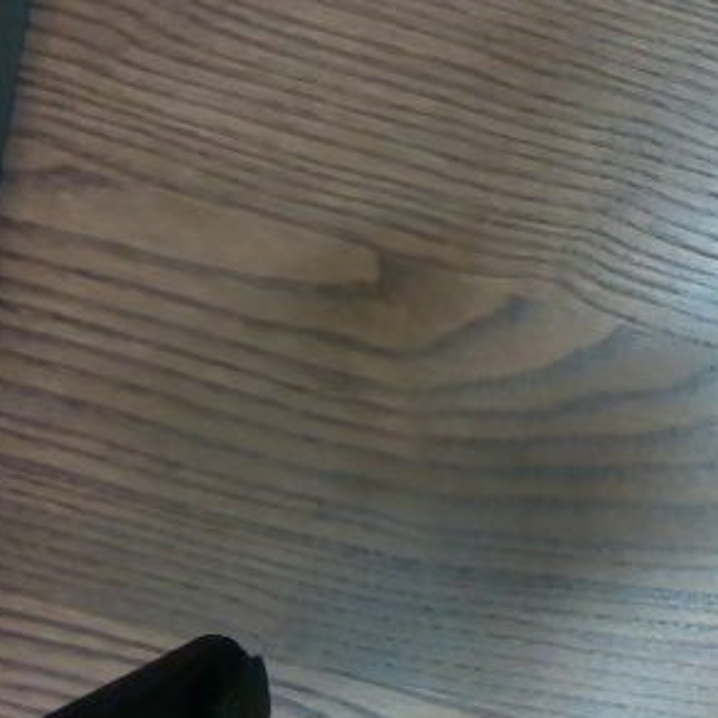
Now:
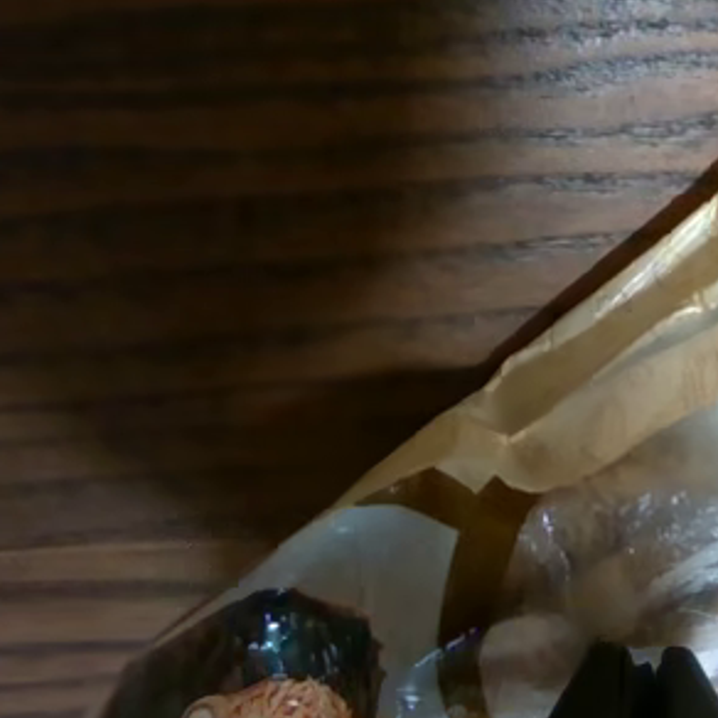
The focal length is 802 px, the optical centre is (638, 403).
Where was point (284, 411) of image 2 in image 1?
out of view
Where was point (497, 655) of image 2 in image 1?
out of view
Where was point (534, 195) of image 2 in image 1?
out of view
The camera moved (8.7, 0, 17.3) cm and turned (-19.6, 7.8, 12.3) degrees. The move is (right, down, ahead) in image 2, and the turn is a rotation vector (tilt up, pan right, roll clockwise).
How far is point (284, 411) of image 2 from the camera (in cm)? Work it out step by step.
Match in image 1: out of view, so can't triangulate
Estimated depth ≈ 9.4 cm
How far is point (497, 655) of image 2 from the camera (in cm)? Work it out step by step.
Match in image 1: out of view, so can't triangulate
Estimated depth ≈ 10.1 cm
